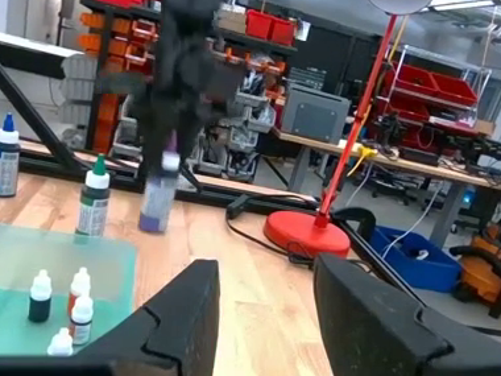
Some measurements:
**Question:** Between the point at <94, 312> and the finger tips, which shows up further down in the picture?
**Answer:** The point at <94, 312>

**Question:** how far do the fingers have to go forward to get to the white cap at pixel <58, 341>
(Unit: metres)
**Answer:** 0.161

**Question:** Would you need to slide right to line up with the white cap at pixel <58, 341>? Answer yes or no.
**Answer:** No

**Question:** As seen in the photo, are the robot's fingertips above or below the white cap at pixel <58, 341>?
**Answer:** Above

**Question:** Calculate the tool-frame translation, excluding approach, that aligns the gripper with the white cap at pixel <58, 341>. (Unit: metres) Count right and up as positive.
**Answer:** -0.135, -0.156

